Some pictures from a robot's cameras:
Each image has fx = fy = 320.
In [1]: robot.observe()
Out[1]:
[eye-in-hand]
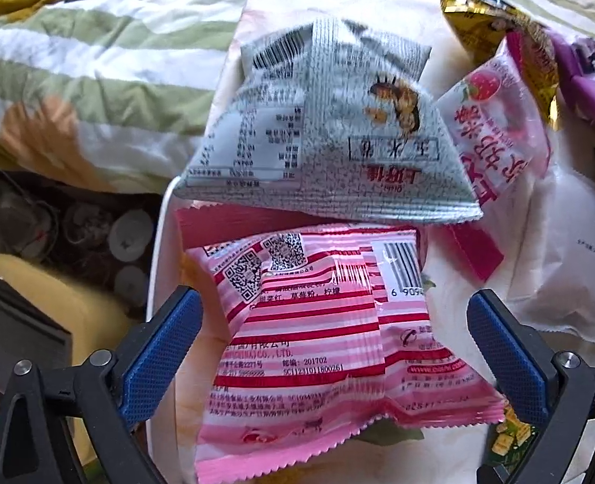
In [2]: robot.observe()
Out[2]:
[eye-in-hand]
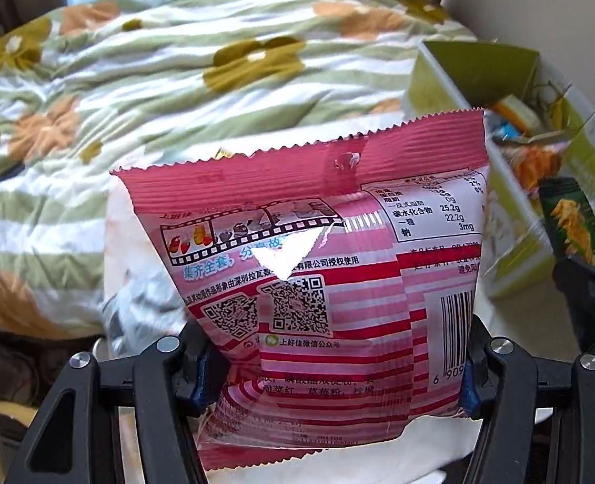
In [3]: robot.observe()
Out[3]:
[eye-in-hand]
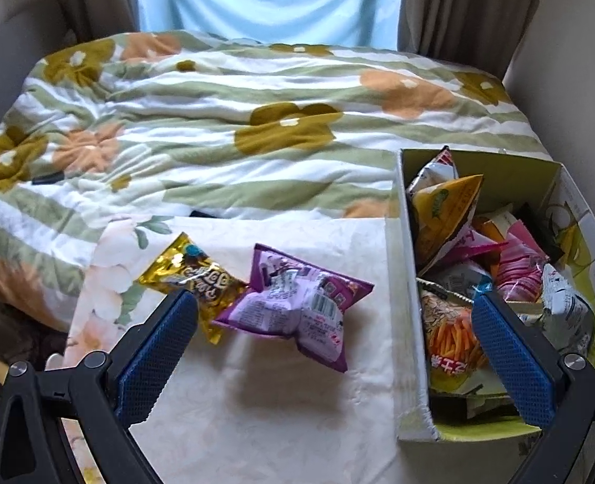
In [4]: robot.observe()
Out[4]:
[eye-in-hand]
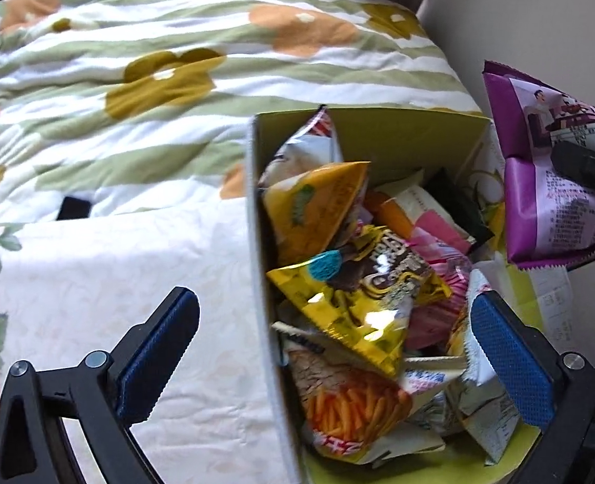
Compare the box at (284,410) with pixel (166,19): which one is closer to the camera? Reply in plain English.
Looking at the box at (284,410) and pixel (166,19), the camera sits closer to the box at (284,410).
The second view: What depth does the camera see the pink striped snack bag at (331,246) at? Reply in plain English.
The range from the camera to the pink striped snack bag at (331,246) is 3.0 inches.
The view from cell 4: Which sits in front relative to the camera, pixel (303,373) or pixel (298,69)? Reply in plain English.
In the depth comparison of pixel (303,373) and pixel (298,69), the closer one is pixel (303,373).
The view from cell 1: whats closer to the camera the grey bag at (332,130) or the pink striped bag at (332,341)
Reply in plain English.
In the depth comparison of the grey bag at (332,130) and the pink striped bag at (332,341), the closer one is the pink striped bag.
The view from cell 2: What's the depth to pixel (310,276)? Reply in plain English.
By my estimate, pixel (310,276) is 3.0 inches from the camera.
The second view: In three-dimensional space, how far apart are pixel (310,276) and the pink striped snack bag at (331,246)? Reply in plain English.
distance from pixel (310,276) to the pink striped snack bag at (331,246) is roughly 0.3 inches
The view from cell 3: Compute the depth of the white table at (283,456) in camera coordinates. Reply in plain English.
By my estimate, the white table at (283,456) is 11.1 inches from the camera.
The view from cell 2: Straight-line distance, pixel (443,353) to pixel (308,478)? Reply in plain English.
The distance of pixel (443,353) from pixel (308,478) is about 9.5 inches.
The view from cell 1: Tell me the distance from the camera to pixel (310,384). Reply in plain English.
The camera is separated from pixel (310,384) by 3.4 inches.
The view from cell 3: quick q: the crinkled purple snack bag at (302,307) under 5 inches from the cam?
no
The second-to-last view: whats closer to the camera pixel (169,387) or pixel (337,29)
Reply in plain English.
For pixel (169,387) versus pixel (337,29), closer to the camera is pixel (169,387).
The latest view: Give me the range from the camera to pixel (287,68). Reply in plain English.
The camera sees pixel (287,68) at a depth of 27.1 inches.
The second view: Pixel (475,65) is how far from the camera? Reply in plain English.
Pixel (475,65) appears at a camera distance of 14.1 inches.
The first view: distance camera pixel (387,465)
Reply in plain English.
Relative to the camera, pixel (387,465) sits at a depth of 5.4 inches.
